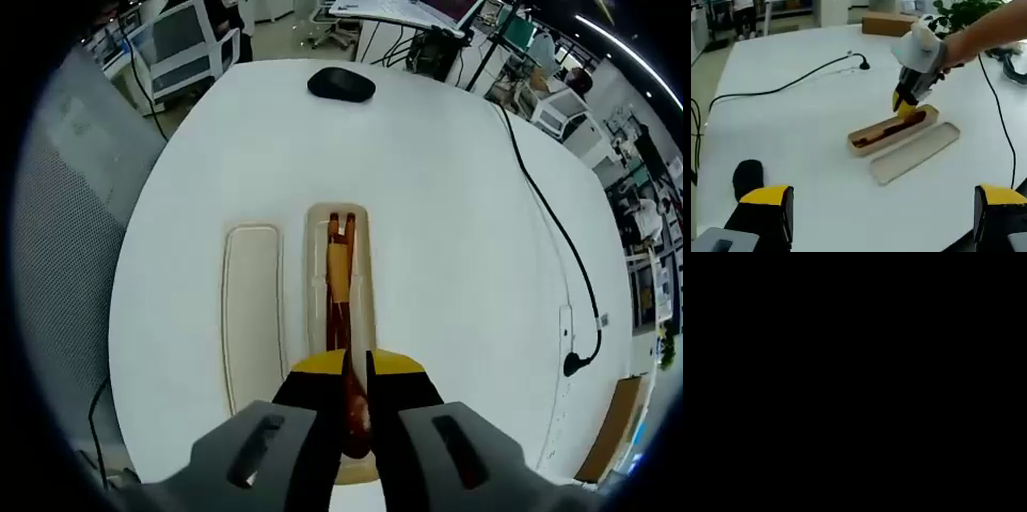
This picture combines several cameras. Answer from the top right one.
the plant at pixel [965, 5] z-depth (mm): 846
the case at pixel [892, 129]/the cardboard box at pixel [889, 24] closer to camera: case
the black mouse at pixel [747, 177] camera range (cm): 34.9
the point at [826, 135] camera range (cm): 47.4
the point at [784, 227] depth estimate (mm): 84
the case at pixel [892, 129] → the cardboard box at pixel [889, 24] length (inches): 29.6
